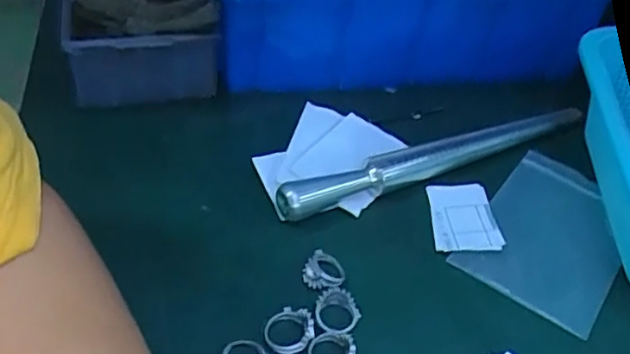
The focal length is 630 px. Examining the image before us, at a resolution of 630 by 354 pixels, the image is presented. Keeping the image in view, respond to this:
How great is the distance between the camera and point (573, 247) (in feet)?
1.186

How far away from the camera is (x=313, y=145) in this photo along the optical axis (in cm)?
39.8

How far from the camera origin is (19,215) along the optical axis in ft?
0.763

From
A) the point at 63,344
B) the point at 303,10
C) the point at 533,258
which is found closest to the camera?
the point at 63,344

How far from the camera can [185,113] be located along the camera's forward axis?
45.2 cm

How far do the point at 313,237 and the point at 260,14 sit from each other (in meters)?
0.149

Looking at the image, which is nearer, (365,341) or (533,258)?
(365,341)

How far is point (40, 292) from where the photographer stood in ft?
0.759

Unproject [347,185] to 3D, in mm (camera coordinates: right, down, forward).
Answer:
(19, 5, 367)

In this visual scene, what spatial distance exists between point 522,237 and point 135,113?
26.8 centimetres

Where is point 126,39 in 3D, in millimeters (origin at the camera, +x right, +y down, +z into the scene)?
(-122, -89, 407)

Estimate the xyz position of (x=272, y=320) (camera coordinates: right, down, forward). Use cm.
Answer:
(-2.1, 7.1, 31.2)

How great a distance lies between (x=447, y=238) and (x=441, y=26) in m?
0.150

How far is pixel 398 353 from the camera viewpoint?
0.305 metres

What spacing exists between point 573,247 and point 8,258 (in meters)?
0.292

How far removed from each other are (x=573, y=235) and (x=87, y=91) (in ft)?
1.162

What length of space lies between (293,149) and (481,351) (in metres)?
0.161

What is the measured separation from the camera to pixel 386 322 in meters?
0.318

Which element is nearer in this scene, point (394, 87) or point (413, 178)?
point (413, 178)

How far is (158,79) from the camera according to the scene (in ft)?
1.470

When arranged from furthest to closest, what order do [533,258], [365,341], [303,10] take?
[303,10] > [533,258] > [365,341]

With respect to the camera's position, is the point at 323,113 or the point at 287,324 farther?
the point at 323,113

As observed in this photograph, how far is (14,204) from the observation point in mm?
231
